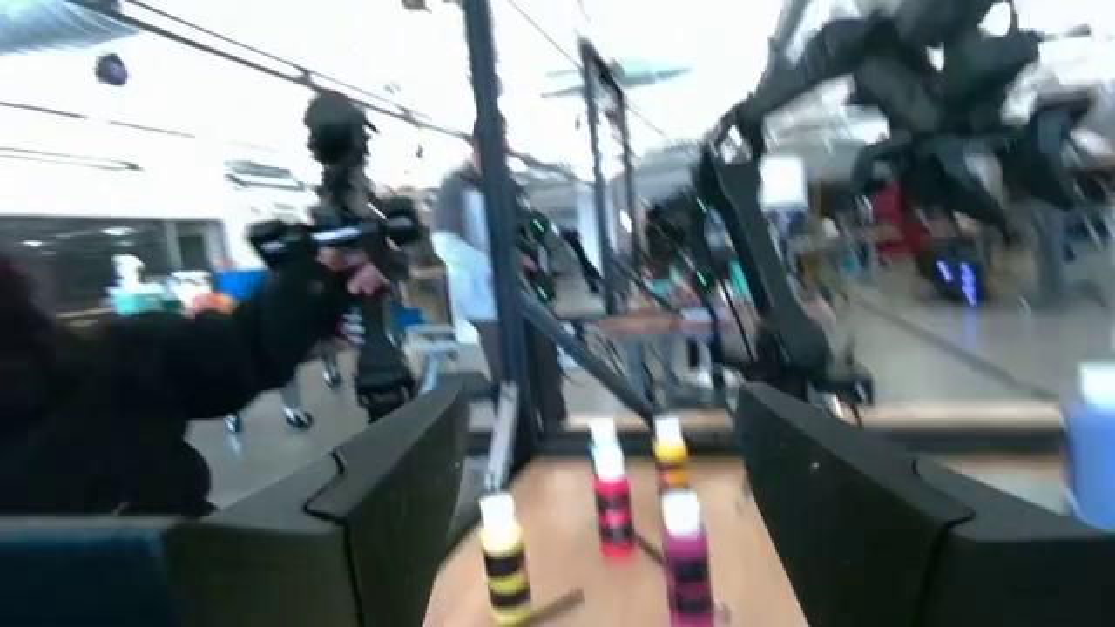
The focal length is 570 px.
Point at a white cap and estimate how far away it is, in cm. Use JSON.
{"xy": [680, 498], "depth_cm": 42.3}
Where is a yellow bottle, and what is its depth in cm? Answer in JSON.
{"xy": [671, 451], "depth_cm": 59.3}
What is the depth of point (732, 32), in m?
4.180
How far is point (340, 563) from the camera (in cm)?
5.7
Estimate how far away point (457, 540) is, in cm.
60.6
